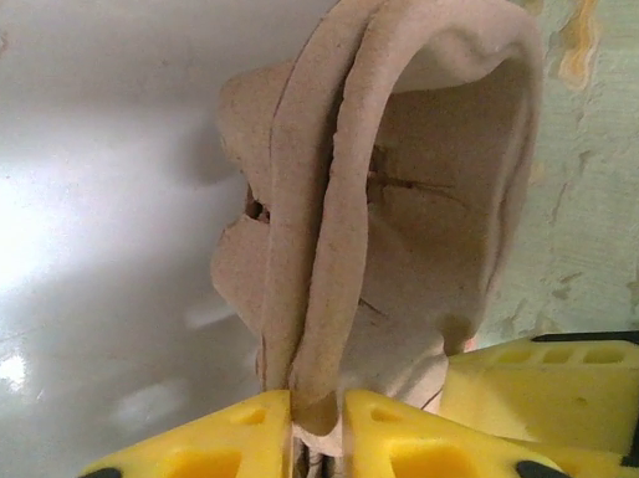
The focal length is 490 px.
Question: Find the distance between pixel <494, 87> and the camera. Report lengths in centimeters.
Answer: approx. 13.1 centimeters

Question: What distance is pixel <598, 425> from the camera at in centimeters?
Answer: approx. 12.6 centimeters

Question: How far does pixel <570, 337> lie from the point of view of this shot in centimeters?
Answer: approx. 15.1 centimeters

